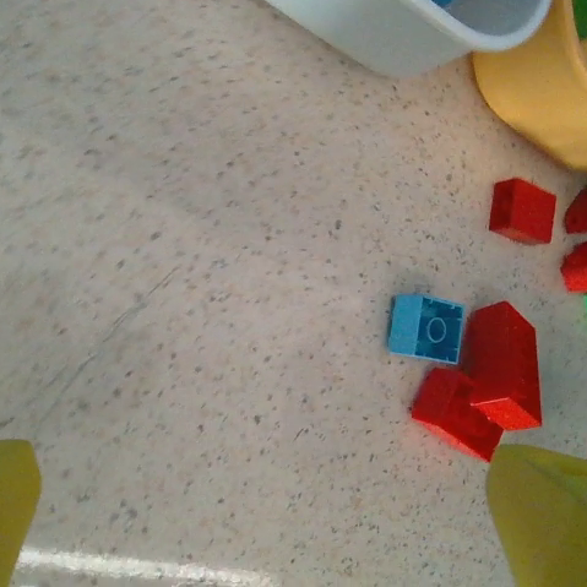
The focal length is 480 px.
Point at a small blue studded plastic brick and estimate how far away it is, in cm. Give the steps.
Pixel: (424, 330)
Opposite edges: (391, 321), (461, 334)
Apparent span = sqrt((461 - 391)^2 + (334 - 321)^2) = 71 px
Real span: about 3.7 cm
Depth = focal length * real span / apparent span = 480 * 3.7 / 71 = 25.0 cm
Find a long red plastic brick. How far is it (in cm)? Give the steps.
Pixel: (501, 351)
Opposite edges: (496, 304), (506, 429)
Apparent span = sqrt((506 - 496)^2 + (429 - 304)^2) = 125 px
Real span: about 6.9 cm
Depth = focal length * real span / apparent span = 480 * 6.9 / 125 = 26.5 cm
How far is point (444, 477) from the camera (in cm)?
27.5
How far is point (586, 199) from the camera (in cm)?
31.9
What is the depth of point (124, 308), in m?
0.199
